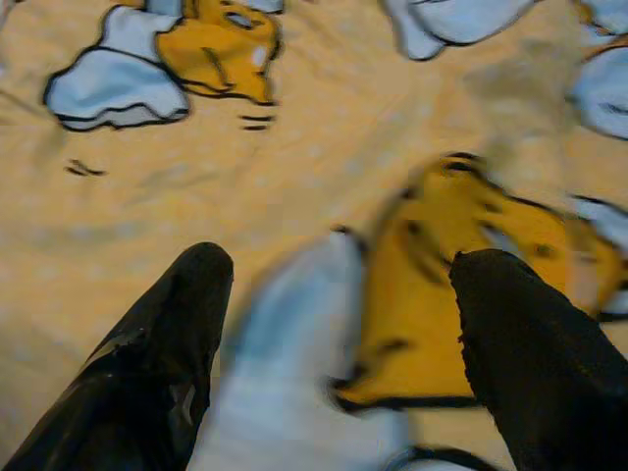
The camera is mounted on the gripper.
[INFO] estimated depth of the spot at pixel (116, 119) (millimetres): 318
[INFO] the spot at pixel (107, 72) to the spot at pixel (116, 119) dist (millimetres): 53
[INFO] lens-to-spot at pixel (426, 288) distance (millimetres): 203
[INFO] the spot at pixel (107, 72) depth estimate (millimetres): 337
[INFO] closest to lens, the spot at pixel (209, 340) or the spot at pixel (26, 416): spot at pixel (209, 340)
